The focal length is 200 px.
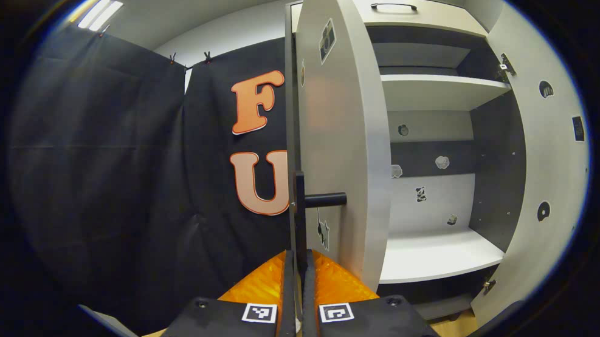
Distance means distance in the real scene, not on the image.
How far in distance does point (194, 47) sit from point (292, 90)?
2.21 m

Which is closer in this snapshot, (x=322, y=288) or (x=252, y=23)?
(x=322, y=288)

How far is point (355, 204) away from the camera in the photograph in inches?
4.48

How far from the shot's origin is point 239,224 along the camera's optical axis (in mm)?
830

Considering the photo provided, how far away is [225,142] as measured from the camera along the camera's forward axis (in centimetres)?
80.4

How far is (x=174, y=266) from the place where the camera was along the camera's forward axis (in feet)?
2.03

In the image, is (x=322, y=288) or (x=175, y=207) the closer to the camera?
(x=322, y=288)

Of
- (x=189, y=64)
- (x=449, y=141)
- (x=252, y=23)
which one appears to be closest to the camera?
(x=449, y=141)

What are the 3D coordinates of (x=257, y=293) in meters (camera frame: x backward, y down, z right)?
(-0.079, 0.073, -0.021)

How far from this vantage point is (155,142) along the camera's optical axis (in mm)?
660

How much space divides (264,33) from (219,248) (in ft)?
5.91

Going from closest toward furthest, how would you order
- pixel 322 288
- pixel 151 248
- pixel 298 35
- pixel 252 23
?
pixel 322 288 → pixel 298 35 → pixel 151 248 → pixel 252 23

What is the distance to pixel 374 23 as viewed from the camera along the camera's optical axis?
27.2 centimetres

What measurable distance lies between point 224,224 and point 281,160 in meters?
0.46

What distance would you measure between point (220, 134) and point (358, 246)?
0.84 m

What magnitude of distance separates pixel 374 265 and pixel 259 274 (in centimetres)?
7.0

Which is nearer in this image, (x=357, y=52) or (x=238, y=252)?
(x=357, y=52)

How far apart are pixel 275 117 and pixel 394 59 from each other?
1.636 ft

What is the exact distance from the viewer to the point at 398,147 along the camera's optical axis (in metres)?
0.51

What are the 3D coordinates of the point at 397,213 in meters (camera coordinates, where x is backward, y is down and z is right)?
(-0.540, 0.161, 0.306)

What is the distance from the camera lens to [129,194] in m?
0.53

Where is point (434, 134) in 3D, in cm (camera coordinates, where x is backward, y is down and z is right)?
(-46.9, -11.0, 39.9)

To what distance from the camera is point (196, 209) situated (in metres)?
0.77
